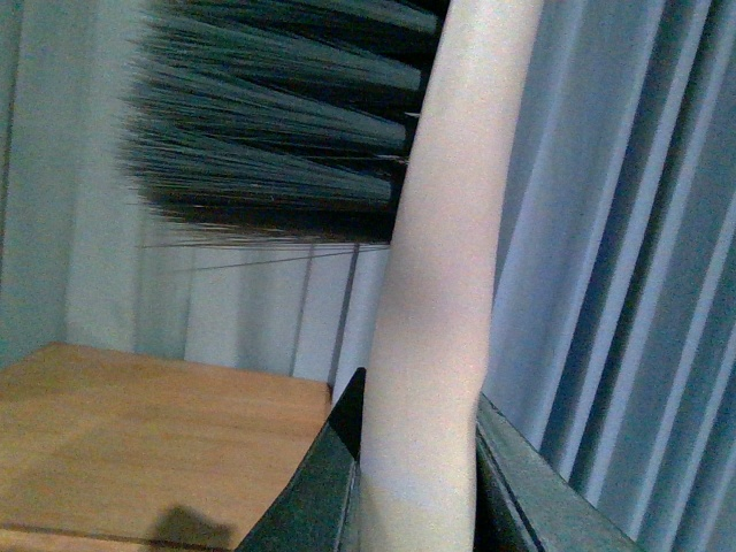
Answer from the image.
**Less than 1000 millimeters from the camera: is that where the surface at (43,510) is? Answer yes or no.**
yes

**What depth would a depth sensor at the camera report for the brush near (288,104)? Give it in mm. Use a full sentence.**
The estimated depth of the brush near (288,104) from the camera is 100 millimeters.

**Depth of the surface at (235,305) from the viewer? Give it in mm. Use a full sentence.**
The estimated depth of the surface at (235,305) from the camera is 782 millimeters.

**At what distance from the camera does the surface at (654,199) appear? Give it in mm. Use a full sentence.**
The z-distance from the camera to the surface at (654,199) is 765 millimeters.

